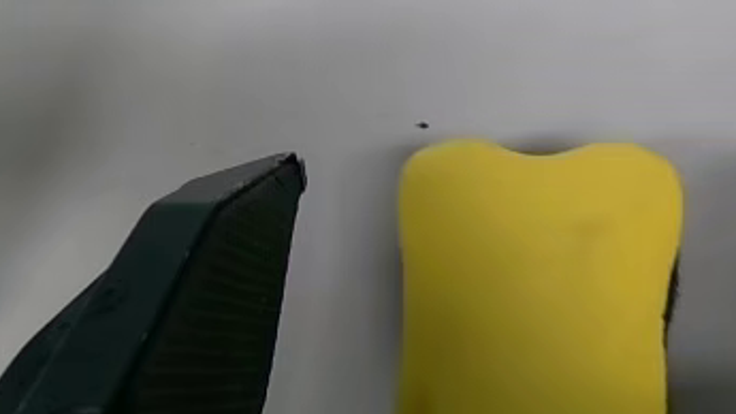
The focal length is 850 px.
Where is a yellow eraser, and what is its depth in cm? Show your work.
Position in the image: (530, 368)
Edges: (400, 378), (667, 387)
Size in pixels = sqrt((667 - 400)^2 + (387 - 378)^2) = 267 px
Real size: about 2.8 cm
Distance = focal length * real size / size in pixels = 850 * 2.8 / 267 = 8.9 cm
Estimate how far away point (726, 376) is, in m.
0.10
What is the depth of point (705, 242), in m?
0.11
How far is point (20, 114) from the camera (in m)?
0.12
